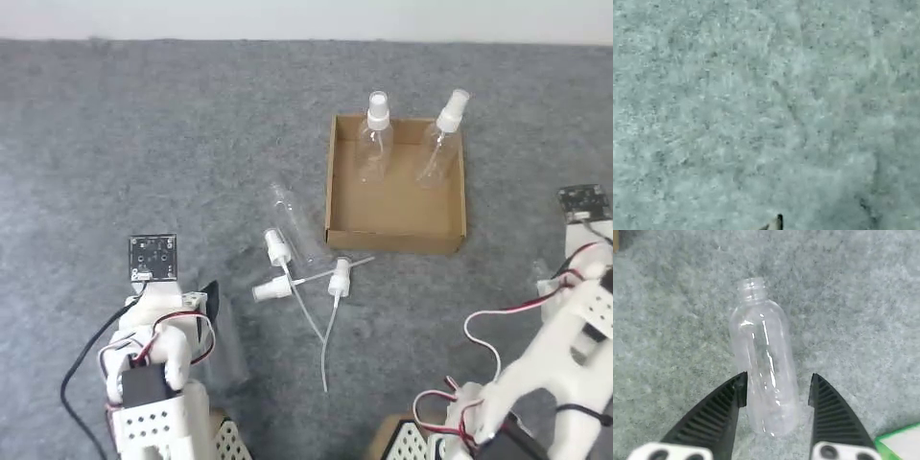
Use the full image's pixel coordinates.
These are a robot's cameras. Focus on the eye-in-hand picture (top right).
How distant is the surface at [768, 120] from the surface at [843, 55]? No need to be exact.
around 3 cm
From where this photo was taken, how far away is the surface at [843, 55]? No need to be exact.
around 16 cm
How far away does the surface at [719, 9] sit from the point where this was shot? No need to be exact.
around 18 cm
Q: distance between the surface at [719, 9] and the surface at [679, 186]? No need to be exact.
around 7 cm
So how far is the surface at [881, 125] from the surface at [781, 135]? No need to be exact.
around 3 cm
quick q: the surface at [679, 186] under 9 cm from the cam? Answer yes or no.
no
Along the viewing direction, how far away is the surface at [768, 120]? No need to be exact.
around 16 cm
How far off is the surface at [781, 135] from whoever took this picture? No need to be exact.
around 16 cm
